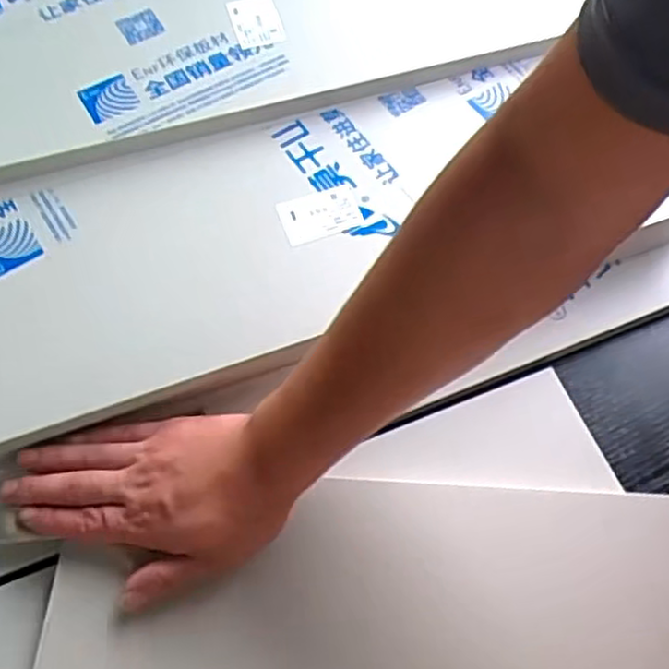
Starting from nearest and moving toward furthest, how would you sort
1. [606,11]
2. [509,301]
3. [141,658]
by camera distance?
[606,11], [509,301], [141,658]

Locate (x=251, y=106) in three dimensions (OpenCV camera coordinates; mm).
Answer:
(-67, -185, 575)

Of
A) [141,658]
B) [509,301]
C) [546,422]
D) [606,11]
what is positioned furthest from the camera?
[546,422]

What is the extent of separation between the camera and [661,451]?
1.772ft

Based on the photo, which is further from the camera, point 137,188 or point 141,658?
point 137,188

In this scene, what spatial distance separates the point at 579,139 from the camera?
309 millimetres

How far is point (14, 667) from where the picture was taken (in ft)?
1.56

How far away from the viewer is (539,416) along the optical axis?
540 millimetres

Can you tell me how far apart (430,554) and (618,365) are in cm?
21.9

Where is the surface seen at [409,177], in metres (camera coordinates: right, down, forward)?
(0.059, -0.124, 0.561)

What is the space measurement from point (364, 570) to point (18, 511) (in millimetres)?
227

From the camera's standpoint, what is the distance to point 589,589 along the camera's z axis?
478 millimetres

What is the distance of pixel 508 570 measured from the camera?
48.5 centimetres

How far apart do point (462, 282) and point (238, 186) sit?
0.26 m

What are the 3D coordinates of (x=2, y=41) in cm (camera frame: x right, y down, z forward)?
(-27.7, -24.4, 59.3)

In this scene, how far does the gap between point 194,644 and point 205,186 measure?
1.061 ft

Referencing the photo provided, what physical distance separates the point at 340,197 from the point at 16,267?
246 millimetres

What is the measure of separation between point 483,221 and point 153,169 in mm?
314

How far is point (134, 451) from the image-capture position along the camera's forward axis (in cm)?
48.4

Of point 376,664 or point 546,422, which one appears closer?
point 376,664

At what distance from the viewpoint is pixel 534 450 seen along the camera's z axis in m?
0.53

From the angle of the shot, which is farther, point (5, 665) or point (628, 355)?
point (628, 355)

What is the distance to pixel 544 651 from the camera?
46.5 centimetres
